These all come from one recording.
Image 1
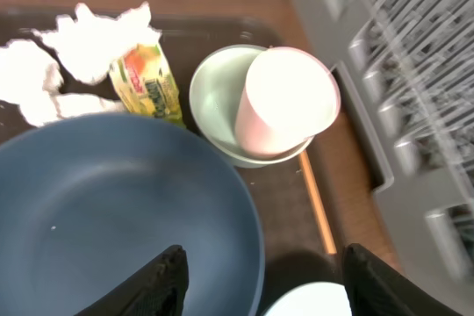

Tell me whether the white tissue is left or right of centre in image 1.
Left

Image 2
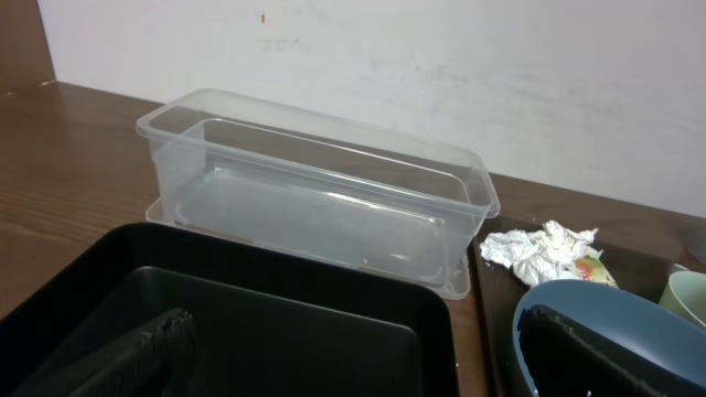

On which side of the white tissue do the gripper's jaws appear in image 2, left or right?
Left

